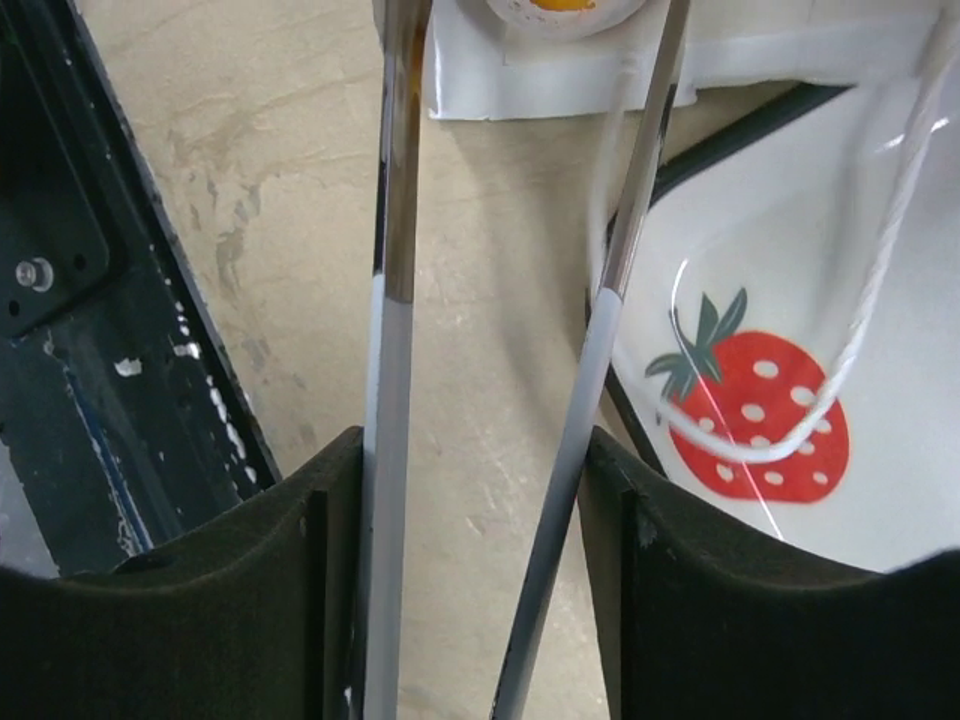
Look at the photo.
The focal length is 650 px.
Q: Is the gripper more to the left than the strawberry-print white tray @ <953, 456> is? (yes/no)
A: yes
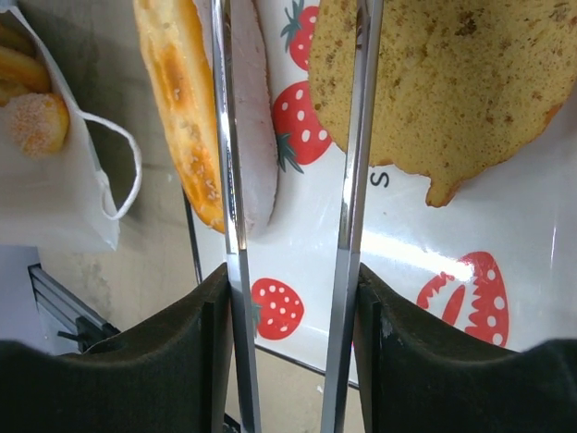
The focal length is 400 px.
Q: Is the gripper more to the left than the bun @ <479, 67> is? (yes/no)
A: yes
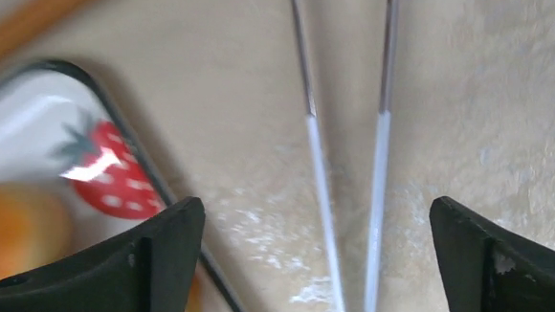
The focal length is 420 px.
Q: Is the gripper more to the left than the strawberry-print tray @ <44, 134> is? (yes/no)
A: no
